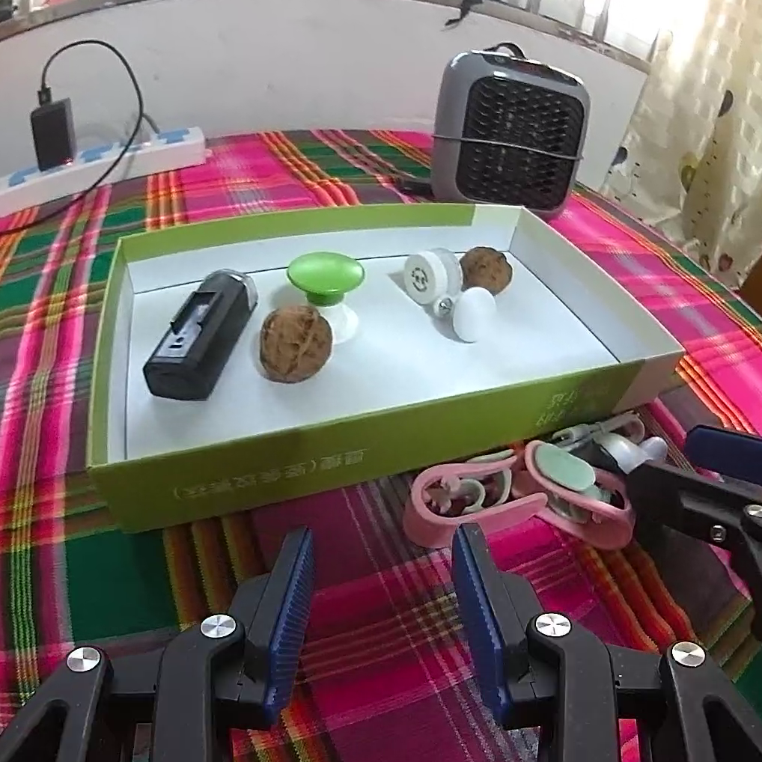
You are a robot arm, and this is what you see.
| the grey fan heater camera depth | 0.271 m |
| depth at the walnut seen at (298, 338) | 0.166 m |
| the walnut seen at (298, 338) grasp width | 0.028 m |
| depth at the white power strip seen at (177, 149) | 0.344 m |
